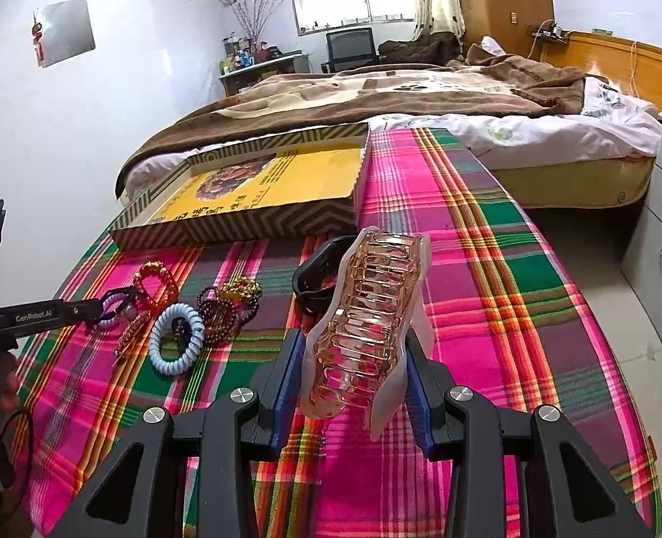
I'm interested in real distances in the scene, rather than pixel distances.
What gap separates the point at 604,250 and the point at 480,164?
36.45 inches

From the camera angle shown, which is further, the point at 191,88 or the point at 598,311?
the point at 191,88

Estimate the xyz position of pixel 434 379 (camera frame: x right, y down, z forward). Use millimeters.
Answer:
(30, 33, 82)

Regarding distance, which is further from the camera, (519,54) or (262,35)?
(262,35)

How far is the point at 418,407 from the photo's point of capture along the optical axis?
3.01 inches

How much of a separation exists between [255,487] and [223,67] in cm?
295.8

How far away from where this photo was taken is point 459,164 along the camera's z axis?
1.056ft

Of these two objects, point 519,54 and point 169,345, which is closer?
point 169,345

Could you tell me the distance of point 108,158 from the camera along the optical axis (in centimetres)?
122.7

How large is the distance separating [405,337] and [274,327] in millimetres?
112

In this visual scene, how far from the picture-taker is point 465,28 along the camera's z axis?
1754 mm

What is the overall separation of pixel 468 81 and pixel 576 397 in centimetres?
149.0

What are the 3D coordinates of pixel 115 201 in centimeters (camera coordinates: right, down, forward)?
(-119.1, -36.1, 130.8)

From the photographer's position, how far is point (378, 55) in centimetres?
216.5

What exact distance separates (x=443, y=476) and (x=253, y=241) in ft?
0.795

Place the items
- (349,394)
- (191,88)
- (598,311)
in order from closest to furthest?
1. (349,394)
2. (598,311)
3. (191,88)

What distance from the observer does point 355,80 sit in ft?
3.873

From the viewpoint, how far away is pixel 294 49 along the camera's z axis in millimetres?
2296

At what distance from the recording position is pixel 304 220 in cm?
25.2

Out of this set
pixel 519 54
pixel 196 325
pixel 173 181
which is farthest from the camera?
pixel 519 54

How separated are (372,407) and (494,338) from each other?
0.331 ft

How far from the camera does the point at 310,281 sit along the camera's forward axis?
0.208 metres

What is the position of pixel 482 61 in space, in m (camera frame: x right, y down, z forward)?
(0.947, -1.328, 1.390)
